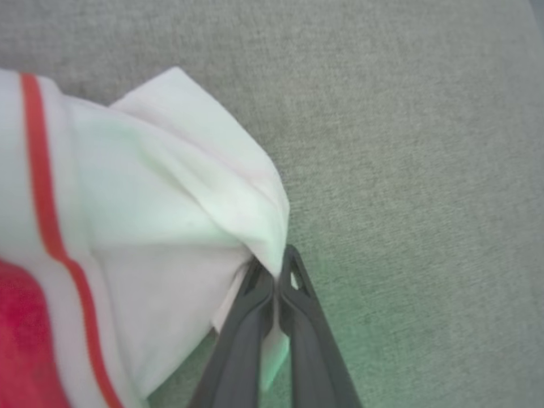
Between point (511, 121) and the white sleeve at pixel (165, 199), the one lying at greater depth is point (511, 121).
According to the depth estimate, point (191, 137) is 102 mm from the camera.
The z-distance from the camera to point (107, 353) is 88 mm.
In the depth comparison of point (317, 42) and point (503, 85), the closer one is point (317, 42).
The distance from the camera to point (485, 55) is 155 mm.
